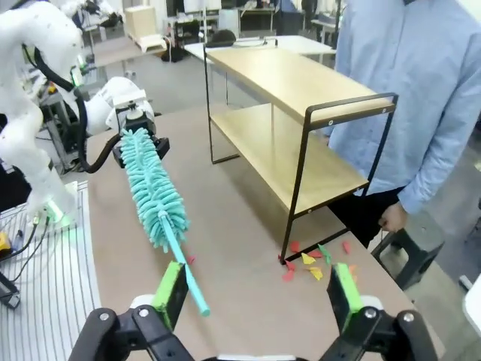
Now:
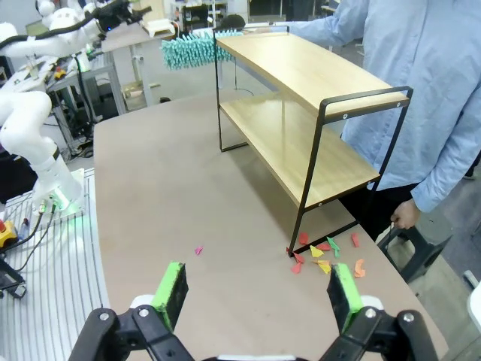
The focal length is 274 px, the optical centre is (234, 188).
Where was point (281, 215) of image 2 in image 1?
[272, 224]
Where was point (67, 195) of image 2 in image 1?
[61, 208]
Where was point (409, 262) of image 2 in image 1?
[402, 270]
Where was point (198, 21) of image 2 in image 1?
[190, 37]
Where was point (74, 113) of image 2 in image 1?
[67, 127]
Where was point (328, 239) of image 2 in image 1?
[319, 246]
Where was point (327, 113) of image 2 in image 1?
[312, 120]
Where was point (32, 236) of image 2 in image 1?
[26, 247]
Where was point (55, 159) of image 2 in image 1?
[50, 170]
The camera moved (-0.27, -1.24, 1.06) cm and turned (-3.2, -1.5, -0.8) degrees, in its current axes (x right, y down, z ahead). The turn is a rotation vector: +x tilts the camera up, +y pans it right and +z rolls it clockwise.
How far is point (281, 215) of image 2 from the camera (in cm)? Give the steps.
Same point in image 1: (272, 224)
Lens distortion: small
Corrected for the turn = (272, 224) rotated by (3.2, 1.5, 0.8) degrees = (279, 209)
Parallax in y = 209 - 215 = -6 px, too small to triangulate
Depth by eye ~ 62.0 cm
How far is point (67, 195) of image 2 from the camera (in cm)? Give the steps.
Same point in image 1: (61, 208)
Lens distortion: too large to triangulate
Depth by eye ~ 79.6 cm
